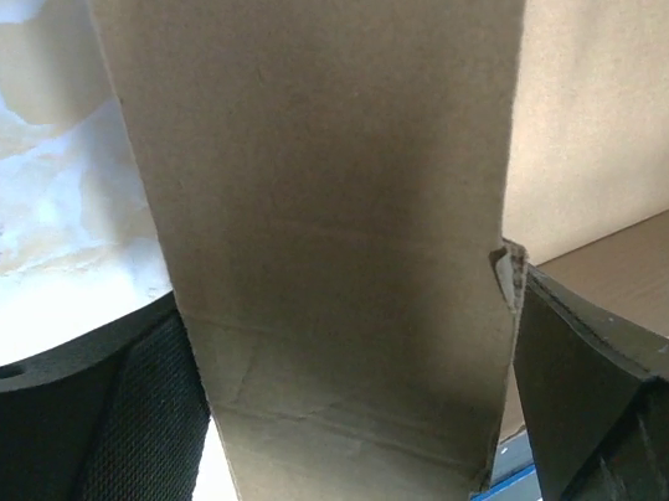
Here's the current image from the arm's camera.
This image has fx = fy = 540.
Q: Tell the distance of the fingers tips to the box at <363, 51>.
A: 90mm.
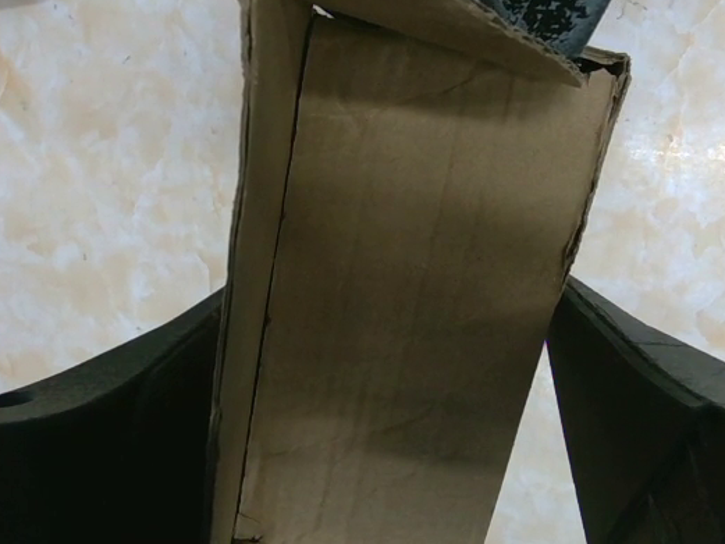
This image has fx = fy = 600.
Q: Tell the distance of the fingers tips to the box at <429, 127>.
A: 54mm.
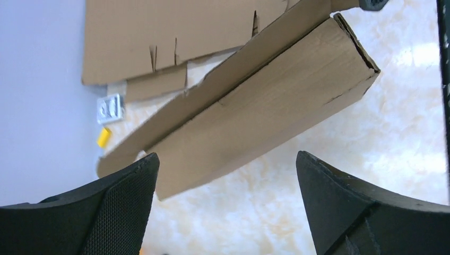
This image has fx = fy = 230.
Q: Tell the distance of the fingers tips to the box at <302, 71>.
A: 108mm.
